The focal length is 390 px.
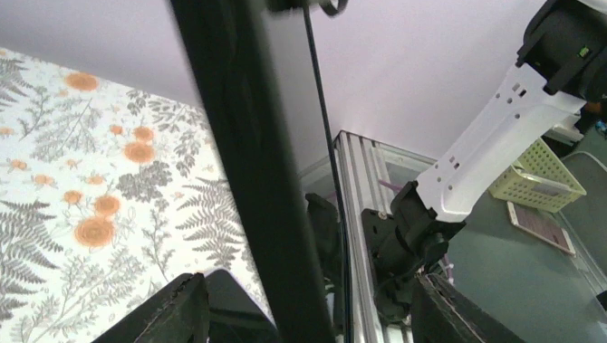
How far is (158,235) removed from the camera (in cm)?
48.5

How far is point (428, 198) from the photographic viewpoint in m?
0.48

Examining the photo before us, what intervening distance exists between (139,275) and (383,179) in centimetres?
47.0

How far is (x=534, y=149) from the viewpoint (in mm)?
987

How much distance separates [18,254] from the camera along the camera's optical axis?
1.331ft

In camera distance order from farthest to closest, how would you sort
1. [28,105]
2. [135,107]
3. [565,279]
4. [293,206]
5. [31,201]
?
[565,279], [135,107], [28,105], [31,201], [293,206]

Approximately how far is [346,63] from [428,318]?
26.57 inches

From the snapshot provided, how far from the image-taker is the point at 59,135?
0.53 meters

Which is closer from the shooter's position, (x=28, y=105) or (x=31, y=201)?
(x=31, y=201)

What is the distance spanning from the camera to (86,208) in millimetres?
472

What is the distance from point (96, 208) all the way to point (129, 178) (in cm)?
6.3

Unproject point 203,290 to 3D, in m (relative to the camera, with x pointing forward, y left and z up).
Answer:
(0.095, 0.024, -0.028)

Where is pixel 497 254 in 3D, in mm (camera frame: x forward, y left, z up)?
(728, -359, -154)

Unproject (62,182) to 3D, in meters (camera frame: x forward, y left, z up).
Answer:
(0.484, 0.298, -0.013)

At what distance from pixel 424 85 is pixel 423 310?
2.389 ft

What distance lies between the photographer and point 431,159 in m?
0.88

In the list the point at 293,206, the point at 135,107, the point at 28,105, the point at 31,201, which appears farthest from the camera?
the point at 135,107

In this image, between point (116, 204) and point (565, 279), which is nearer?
point (116, 204)

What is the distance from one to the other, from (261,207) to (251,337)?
0.41 metres

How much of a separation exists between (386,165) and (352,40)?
0.841ft

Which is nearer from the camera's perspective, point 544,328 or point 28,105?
point 28,105

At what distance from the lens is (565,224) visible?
0.90 m

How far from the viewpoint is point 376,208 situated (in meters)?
0.68
